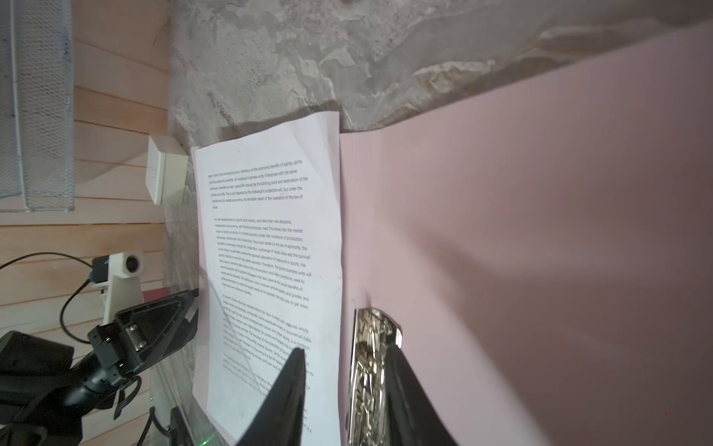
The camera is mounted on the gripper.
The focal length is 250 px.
Prompt: Before approaching the pale pink folder, how far must I move horizontally and vertically to be lined up, in m?
Response: The end effector points straight at the pale pink folder after shifting 0.082 meters to the right and 0.045 meters up.

Prompt: Would moving the gripper 0.01 meters in its pointing direction leave it still before the pale pink folder?
Response: Yes

